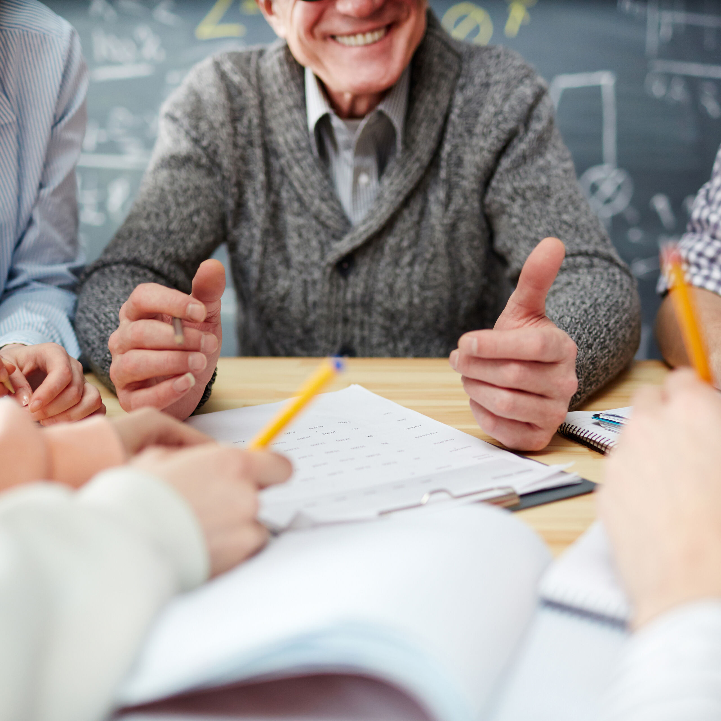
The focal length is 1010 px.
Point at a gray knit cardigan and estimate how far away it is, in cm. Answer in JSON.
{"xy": [405, 237], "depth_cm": 119.6}
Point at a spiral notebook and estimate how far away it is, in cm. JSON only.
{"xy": [591, 429], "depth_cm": 81.4}
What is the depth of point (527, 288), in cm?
78.4
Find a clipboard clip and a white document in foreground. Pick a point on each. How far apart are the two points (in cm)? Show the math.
Clipboard clip: at (470, 497), depth ≈ 67.8 cm
White document in foreground: at (373, 460), depth ≈ 73.9 cm
Gap across the image ≈ 6.8 cm
Depth gap = 73.9 − 67.8 = 6.1 cm
Straight-line distance = √(gap across the image² + depth gap²) = √(6.8² + 6.1²) = 9.1 cm
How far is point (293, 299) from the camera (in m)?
1.224
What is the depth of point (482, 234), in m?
1.226
